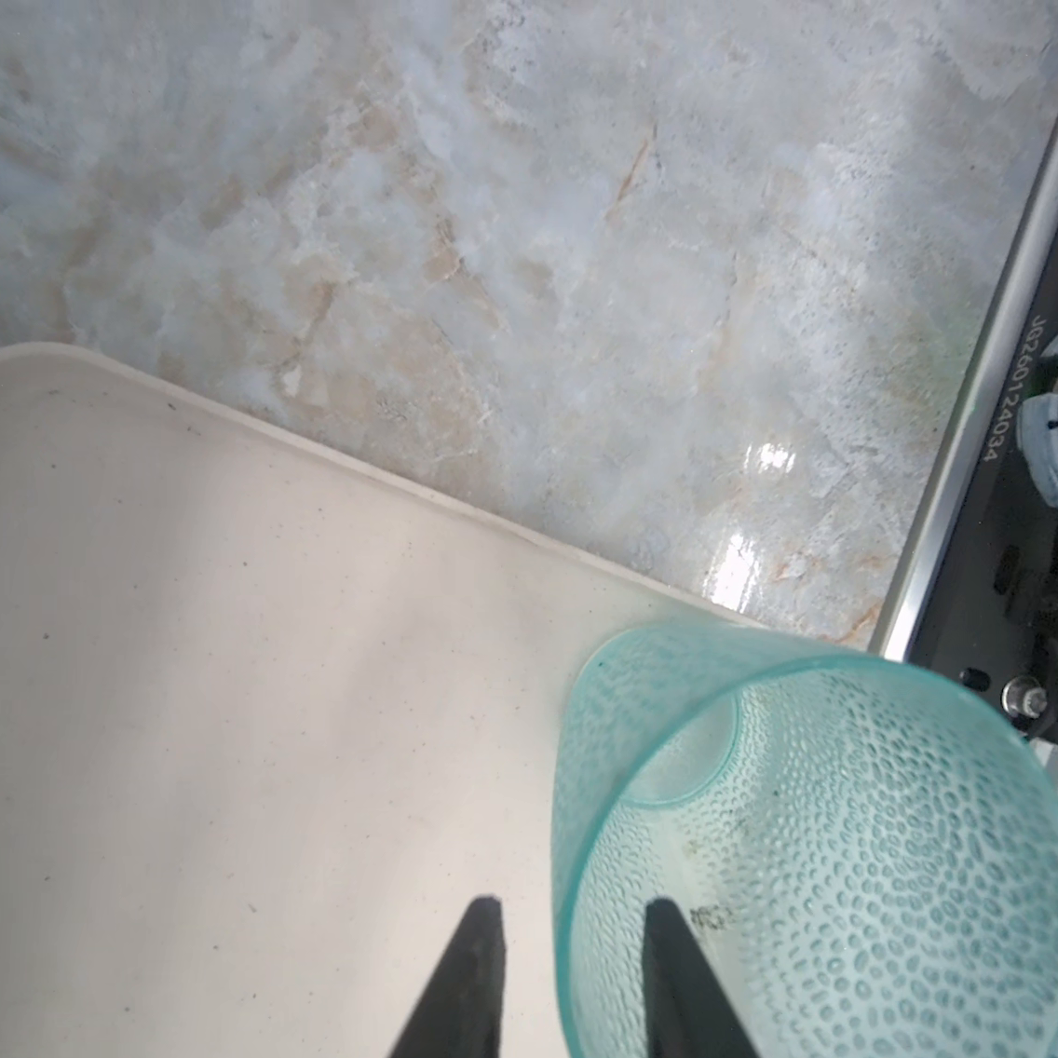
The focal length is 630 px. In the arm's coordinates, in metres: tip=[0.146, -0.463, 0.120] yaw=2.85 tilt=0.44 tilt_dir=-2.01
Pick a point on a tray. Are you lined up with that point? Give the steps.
Tray: at (87, 677)
Spot straight below the gripper: (574, 935)
Error right in the image: about -0.137 m
Error up in the image: about 0.018 m
Image right, in the arm's axes = (cos(yaw), sin(yaw)) = (cos(2.85), sin(2.85)) = (-0.958, 0.287)
Image up, in the arm's axes = (-sin(yaw), cos(yaw)) = (-0.287, -0.958)
Move = error right * image right + error up * image up = -0.137 * (-0.958, 0.287) + 0.018 * (-0.287, -0.958) = (0.126, -0.057) m
Goal = tip + move = (0.146, -0.463) + (0.126, -0.057) = (0.272, -0.520) m
Distance to move = sqrt(0.126^2 + (-0.057)^2) = 0.138 m
Lined up (within 0.02 m)? 0.138 >= 0.02, so no
